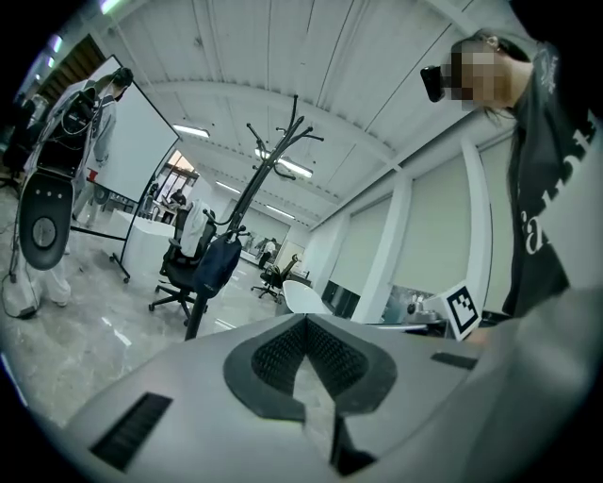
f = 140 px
depth of the spot at (336, 194)
I need it in feet. Use a full sentence.

The range from the camera to the spot at (336, 194) is 11.4 ft.

Please report the distance between the lens and the spot at (189, 131). I need it in feet. Use a full sentence.

The spot at (189, 131) lies at roughly 7.5 ft from the camera.

Please estimate how far the spot at (315, 208) lies from the spot at (189, 131). I need it in feet. Use a full sentence.

The real-world distance between the spot at (315, 208) and the spot at (189, 131) is approximately 13.2 ft.

Quick one: depth of the spot at (315, 208)? I need it in feet. Use a full sentence.

Measured from the camera, the spot at (315, 208) is 14.8 ft away.

Please tell me the depth of the spot at (220, 199) as seen from the camera. I need it in feet. Use a full sentence.

In camera coordinates, the spot at (220, 199) has a depth of 14.9 ft.

What distance is the spot at (349, 276) from the camera at? I need it in feet. Use a full sentence.

The photo places the spot at (349, 276) at a depth of 7.9 ft.

Looking at this photo, is the spot at (306, 282) farther from the camera than the spot at (334, 296)?

Yes

How far is the spot at (306, 282) to the spot at (336, 194)? I need it in feet. Use a full sentence.

Between the spot at (306, 282) and the spot at (336, 194), the distance is 7.5 ft.

